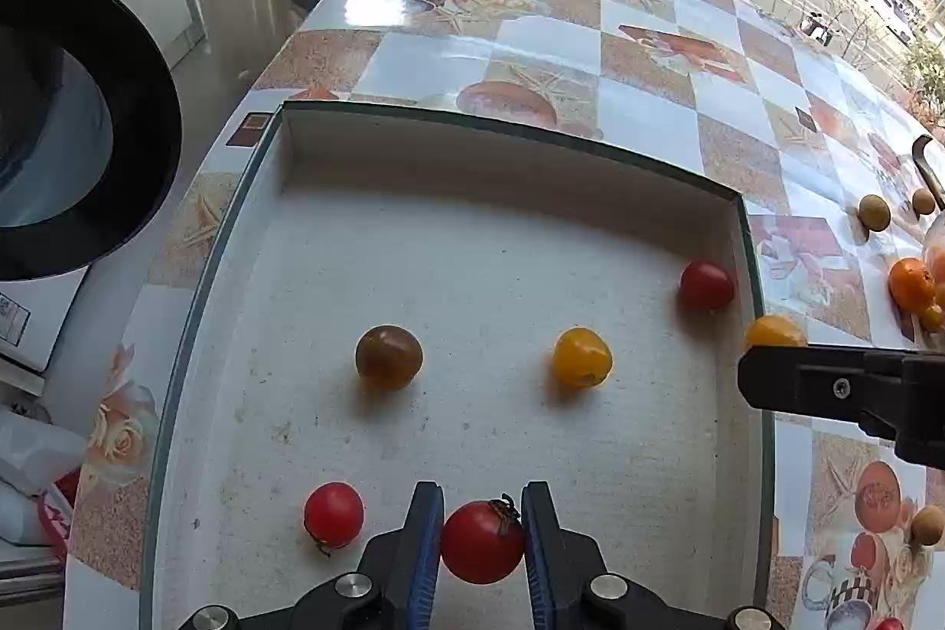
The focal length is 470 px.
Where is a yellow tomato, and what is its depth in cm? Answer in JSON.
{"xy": [582, 360], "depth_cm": 16.4}
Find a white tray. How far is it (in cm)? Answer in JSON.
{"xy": [484, 236], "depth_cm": 19.2}
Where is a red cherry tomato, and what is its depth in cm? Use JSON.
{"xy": [484, 537], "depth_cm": 11.4}
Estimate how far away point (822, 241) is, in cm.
23.3
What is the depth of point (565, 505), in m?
0.17
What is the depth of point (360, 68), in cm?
21.7
